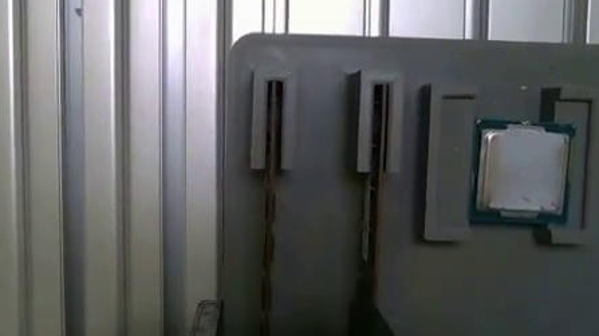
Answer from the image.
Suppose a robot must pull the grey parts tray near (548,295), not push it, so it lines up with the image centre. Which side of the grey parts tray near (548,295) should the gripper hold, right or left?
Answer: Left
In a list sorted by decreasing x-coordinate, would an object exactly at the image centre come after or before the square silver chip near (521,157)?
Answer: After
